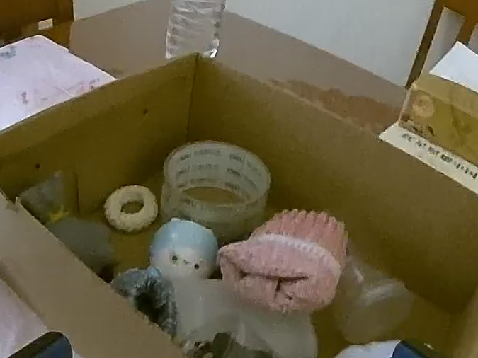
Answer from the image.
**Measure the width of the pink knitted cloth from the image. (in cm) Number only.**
7.3

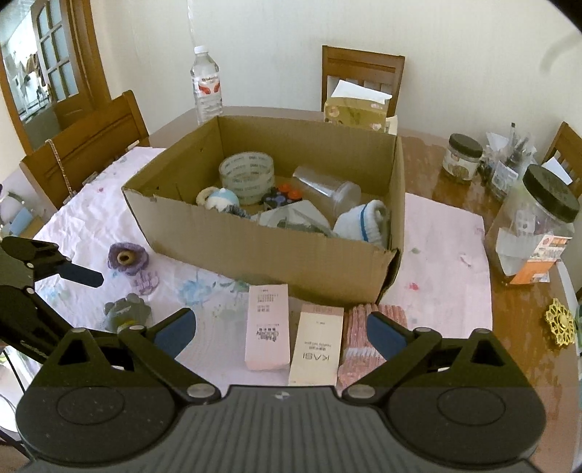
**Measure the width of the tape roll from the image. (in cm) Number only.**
7.6

